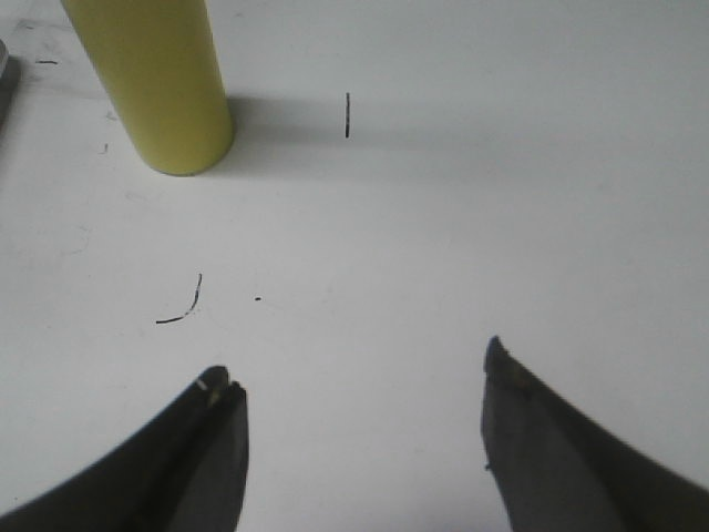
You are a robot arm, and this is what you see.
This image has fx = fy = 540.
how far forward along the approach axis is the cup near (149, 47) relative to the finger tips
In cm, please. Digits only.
17

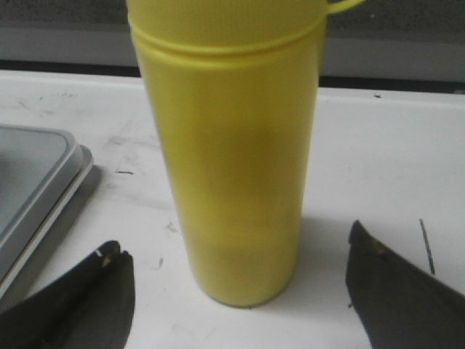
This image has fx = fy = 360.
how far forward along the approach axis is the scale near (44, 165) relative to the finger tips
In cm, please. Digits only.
11

